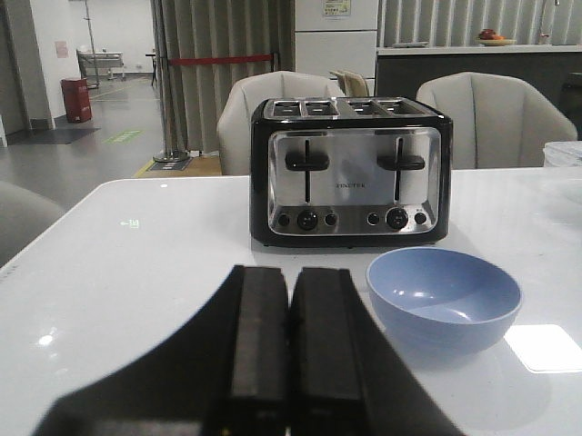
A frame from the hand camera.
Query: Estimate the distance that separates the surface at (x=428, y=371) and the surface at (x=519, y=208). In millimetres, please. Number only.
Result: 464
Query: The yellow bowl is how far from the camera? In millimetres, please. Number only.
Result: not in this picture
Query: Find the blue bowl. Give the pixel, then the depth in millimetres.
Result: (x=445, y=294), 460 mm
